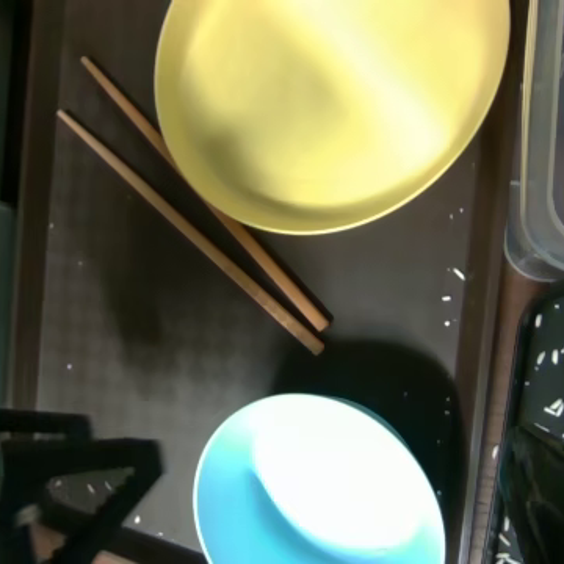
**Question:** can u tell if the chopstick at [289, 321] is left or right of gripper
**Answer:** right

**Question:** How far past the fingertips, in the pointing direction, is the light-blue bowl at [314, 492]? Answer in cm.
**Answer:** around 13.3 centimeters

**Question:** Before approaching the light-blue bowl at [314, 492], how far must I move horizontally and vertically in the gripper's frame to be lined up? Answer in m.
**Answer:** 0.037 meters to the right, 0.151 meters down

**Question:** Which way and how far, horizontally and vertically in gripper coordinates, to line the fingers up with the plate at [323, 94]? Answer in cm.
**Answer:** 4.2 centimeters to the right, 4.8 centimeters up

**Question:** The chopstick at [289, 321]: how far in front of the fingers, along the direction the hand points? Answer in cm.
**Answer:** around 17.4 centimeters

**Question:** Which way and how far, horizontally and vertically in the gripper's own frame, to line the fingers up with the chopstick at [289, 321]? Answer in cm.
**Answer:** 2.3 centimeters to the right, 6.7 centimeters down

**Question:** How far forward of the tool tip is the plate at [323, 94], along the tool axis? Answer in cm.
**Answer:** around 22.2 centimeters

